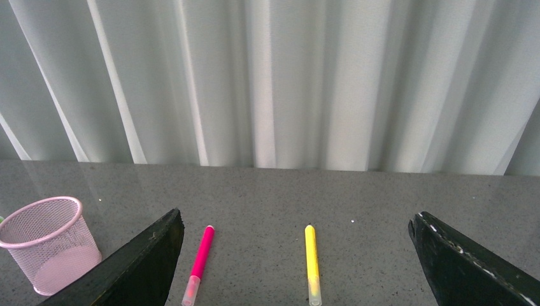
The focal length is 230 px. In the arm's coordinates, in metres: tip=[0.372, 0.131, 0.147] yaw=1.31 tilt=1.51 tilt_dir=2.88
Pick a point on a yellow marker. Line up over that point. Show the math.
Yellow marker: pixel (314, 286)
Spot straight below the gripper: below the picture
Error right in the picture ≈ 0.047 m
Error up in the picture ≈ 0.088 m
Picture right, in the arm's axes = (cos(yaw), sin(yaw)) = (cos(1.31), sin(1.31)) = (0.258, 0.966)
Picture up, in the arm's axes = (-sin(yaw), cos(yaw)) = (-0.966, 0.258)
Move = error right * picture right + error up * picture up = 0.047 * (0.258, 0.966) + 0.088 * (-0.966, 0.258) = (-0.073, 0.068) m
Target = tip + move = (0.372, 0.131) + (-0.073, 0.068) = (0.299, 0.199) m
Length of the move = sqrt((-0.073)^2 + 0.068^2) = 0.100 m
Already lined up (within 0.02 m)? 0.100 >= 0.02, so no
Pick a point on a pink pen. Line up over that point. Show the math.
Pink pen: pixel (191, 282)
Spot straight below the gripper: below the picture
Error right in the picture ≈ -0.121 m
Error up in the picture ≈ 0.092 m
Picture right, in the arm's axes = (cos(yaw), sin(yaw)) = (cos(1.31), sin(1.31)) = (0.258, 0.966)
Picture up, in the arm's axes = (-sin(yaw), cos(yaw)) = (-0.966, 0.258)
Move = error right * picture right + error up * picture up = -0.121 * (0.258, 0.966) + 0.092 * (-0.966, 0.258) = (-0.120, -0.093) m
Target = tip + move = (0.372, 0.131) + (-0.120, -0.093) = (0.252, 0.038) m
Length of the move = sqrt((-0.120)^2 + (-0.093)^2) = 0.152 m
Already lined up (within 0.02 m)? 0.152 >= 0.02, so no
